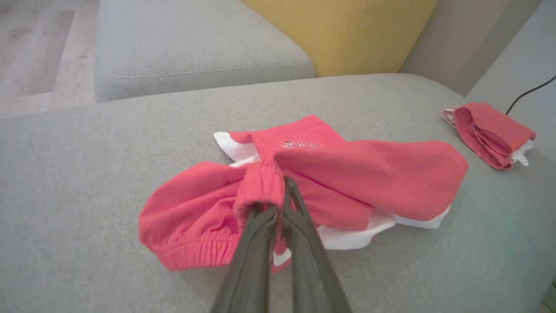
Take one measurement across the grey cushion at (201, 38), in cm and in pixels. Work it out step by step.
Physical span: about 50.9 cm
Edge pixels: (97, 51), (279, 30)
Apparent span = sqrt((279 - 97)^2 + (51 - 30)^2) = 183 px
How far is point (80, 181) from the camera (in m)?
0.21
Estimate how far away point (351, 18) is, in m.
0.54
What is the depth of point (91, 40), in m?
1.20
